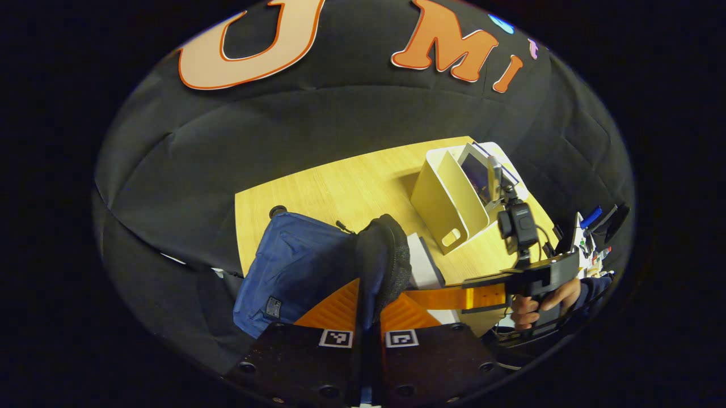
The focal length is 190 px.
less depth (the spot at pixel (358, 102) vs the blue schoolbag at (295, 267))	the blue schoolbag at (295, 267)
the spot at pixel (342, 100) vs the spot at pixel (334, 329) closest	the spot at pixel (334, 329)
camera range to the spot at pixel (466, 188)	15.7 in
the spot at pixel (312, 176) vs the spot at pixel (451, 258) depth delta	5.5 in
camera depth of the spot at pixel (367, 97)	14.7 in
